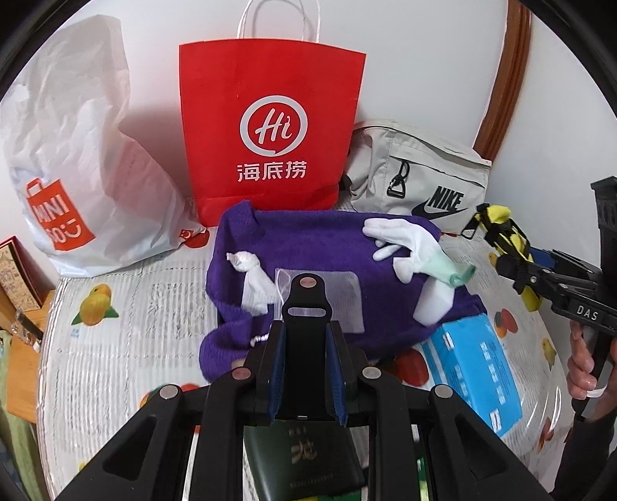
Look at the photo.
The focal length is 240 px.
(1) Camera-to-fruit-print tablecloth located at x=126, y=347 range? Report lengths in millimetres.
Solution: Roughly 197 mm.
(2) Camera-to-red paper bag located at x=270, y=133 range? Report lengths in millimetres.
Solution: Roughly 273 mm.
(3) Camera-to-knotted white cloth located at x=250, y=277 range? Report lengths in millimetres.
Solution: Roughly 273 mm.
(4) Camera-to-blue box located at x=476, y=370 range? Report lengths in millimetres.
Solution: Roughly 181 mm.
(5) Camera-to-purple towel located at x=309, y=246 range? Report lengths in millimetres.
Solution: Roughly 345 mm.
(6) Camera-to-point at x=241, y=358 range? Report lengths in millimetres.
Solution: Roughly 177 mm.
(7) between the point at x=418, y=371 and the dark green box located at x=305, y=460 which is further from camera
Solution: The point at x=418, y=371.
